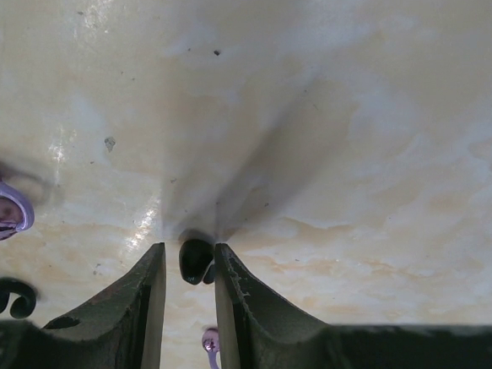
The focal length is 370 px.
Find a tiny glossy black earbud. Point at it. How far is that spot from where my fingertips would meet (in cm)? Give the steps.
Where the fingertips would meet: pixel (190, 249), depth ≈ 14.9 cm
Tiny glossy black earbud: pixel (196, 249), depth ≈ 15.1 cm
Forward = object depth − fingertip depth = 15.1 − 14.9 = 0.2 cm
Right of the fingertips ≈ 0.2 cm
Down from the fingertips ≈ 0.0 cm
Straight-line distance = √(forward² + right² + down²) = √(0.2² + 0.2² + 0.0²) = 0.3 cm
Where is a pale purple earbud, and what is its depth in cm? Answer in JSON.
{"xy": [7, 218], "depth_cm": 13.7}
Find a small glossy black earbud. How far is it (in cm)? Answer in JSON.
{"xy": [4, 285], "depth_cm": 19.0}
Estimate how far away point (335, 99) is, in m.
0.105
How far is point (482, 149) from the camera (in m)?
0.113
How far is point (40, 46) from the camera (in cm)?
10.0
